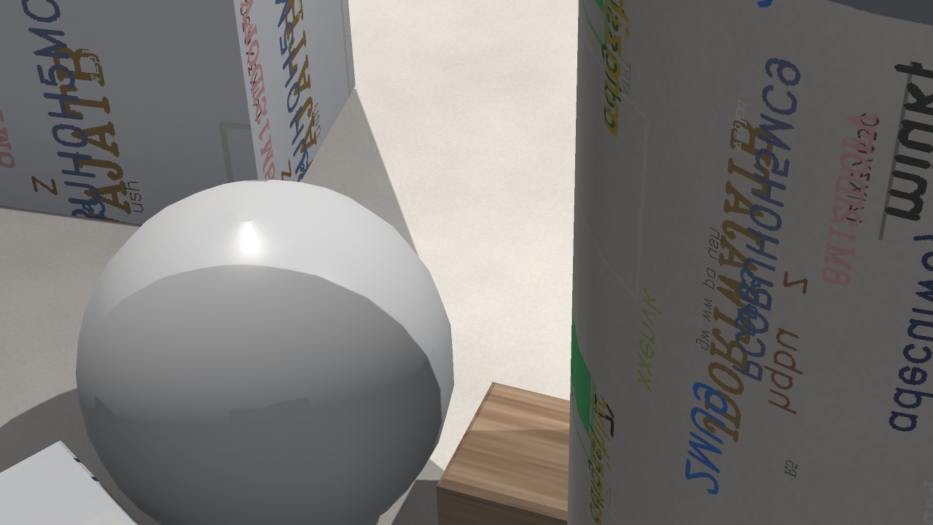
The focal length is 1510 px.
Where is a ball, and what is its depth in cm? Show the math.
Location: (264, 360)
Opposite edges: (77, 352), (452, 352)
Size in the image = 452 − 77 = 375 px
Actual size ≈ 6.4 cm
Distance from the camera = focal length × actual size / size in the image = 1510 × 6.4 / 375 = 25.8 cm
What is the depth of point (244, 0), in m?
0.321
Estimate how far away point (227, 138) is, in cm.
33.8
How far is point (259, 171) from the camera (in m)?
0.343
